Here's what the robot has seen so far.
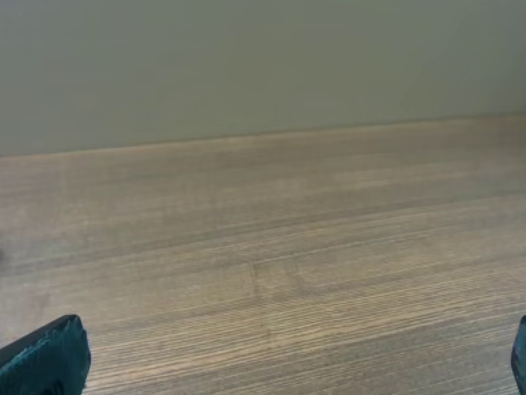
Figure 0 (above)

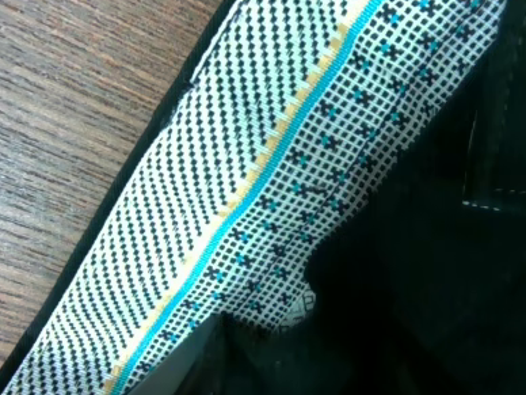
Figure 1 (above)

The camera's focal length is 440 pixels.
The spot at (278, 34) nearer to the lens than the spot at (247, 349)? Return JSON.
{"result": true}
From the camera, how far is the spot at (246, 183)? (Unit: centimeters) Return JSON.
{"result_cm": 8}
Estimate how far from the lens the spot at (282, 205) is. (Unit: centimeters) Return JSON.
{"result_cm": 9}
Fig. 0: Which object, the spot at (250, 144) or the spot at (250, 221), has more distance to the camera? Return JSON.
{"result": "spot at (250, 144)"}
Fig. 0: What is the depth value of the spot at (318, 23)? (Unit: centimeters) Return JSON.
{"result_cm": 56}
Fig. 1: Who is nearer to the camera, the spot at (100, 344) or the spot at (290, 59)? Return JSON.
{"result": "spot at (290, 59)"}
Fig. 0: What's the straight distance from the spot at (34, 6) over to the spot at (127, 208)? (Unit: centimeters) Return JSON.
{"result_cm": 25}
